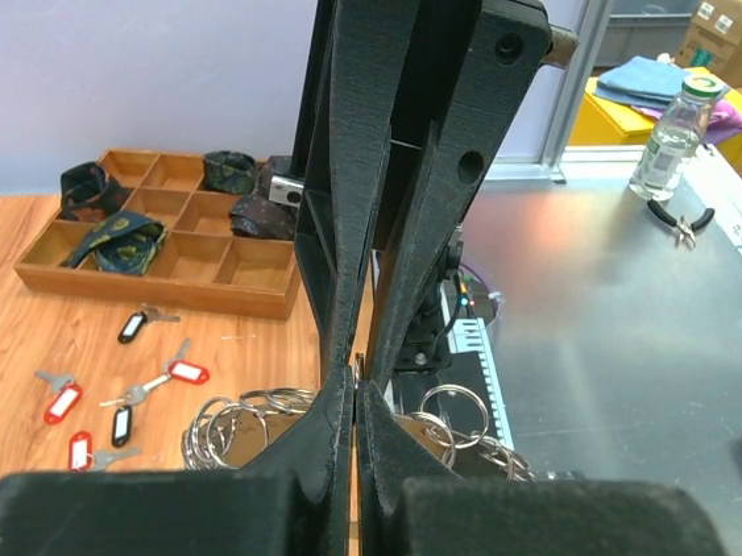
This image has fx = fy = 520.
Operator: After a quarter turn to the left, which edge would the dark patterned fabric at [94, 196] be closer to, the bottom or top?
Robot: bottom
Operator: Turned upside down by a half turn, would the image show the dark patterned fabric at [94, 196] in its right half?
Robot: yes
